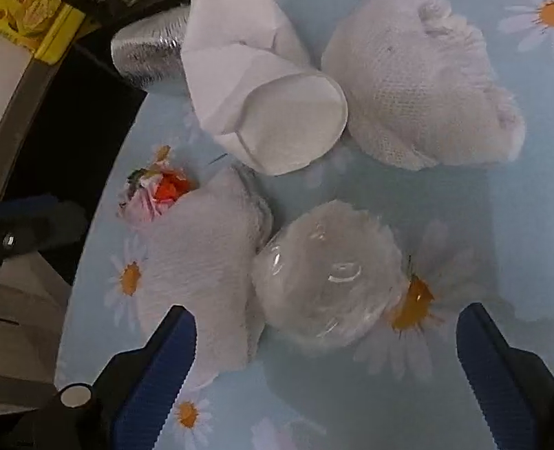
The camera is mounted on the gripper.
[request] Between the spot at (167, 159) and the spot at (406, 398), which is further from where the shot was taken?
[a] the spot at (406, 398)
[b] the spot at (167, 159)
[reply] b
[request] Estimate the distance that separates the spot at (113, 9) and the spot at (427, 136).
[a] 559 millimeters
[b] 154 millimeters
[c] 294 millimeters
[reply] a
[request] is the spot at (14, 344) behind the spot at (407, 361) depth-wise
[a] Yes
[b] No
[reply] a
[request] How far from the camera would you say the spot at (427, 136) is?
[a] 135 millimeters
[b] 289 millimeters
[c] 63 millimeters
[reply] a
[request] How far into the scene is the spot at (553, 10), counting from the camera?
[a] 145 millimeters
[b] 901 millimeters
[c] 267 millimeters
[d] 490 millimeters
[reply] a
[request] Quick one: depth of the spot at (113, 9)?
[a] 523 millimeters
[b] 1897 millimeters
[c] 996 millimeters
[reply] a
